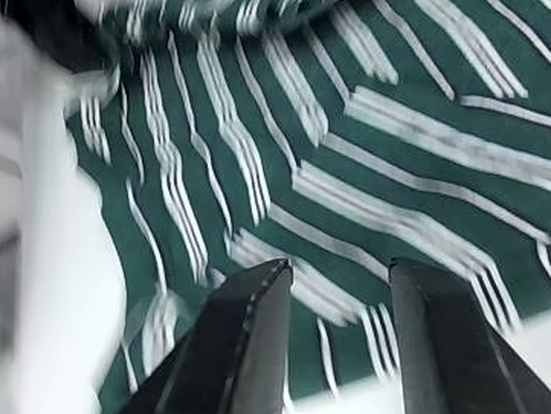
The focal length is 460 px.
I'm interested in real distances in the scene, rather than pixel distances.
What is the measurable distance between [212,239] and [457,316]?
0.518ft

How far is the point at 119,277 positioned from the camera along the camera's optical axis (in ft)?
0.772

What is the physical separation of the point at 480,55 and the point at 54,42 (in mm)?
232

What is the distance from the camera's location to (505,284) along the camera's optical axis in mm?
138

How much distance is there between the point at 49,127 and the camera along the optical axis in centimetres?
32.5

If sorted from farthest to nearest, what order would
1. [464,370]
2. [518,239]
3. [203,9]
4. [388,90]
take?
1. [203,9]
2. [388,90]
3. [518,239]
4. [464,370]

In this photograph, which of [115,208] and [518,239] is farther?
[115,208]

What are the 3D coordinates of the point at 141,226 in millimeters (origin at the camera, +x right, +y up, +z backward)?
(-66, -11, -240)

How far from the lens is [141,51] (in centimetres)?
31.0

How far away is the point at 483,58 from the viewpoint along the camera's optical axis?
18.3 cm

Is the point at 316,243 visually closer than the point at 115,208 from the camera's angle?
Yes

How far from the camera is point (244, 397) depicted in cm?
5.9

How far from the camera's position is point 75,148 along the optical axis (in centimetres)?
29.9

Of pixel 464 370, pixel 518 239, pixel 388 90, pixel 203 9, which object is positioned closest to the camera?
pixel 464 370

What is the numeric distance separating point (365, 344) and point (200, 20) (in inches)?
8.48

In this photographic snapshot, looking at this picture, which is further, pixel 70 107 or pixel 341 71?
pixel 70 107

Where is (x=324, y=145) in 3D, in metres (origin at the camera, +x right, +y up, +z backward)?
(0.022, 0.026, -0.205)

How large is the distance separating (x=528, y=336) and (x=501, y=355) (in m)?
0.085

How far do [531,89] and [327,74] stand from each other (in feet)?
0.300

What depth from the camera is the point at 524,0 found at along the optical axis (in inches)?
7.28

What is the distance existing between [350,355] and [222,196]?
0.102 meters

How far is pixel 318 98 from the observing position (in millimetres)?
220

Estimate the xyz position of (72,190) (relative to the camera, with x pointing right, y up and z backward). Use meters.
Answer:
(-0.117, 0.008, -0.287)
